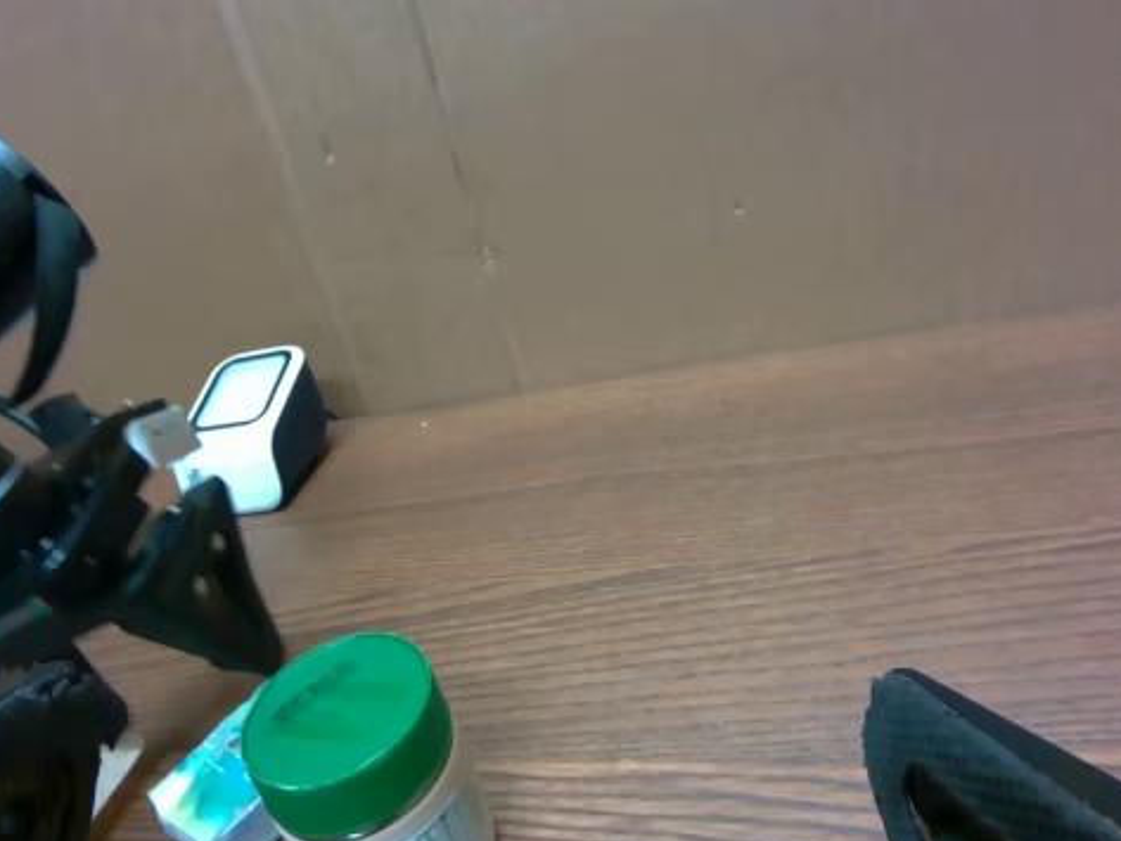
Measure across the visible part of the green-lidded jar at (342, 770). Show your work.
Physical size ~ 6.1 cm
Opposite edges: (264, 800), (455, 729)
Size in pixels = sqrt((455 - 264)**2 + (800 - 729)**2) = 204 px
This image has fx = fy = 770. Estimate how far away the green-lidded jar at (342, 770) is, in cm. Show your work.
Distance from the camera = focal length * physical size / size in pixels = 770 * 6.1 / 204 = 23.0 cm
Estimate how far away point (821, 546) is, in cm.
38.9
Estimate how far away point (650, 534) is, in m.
0.435
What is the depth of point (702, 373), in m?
0.606
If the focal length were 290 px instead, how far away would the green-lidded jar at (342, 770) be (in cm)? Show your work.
Distance from the camera = focal length * physical size / size in pixels = 290 * 6.1 / 204 = 8.7 cm
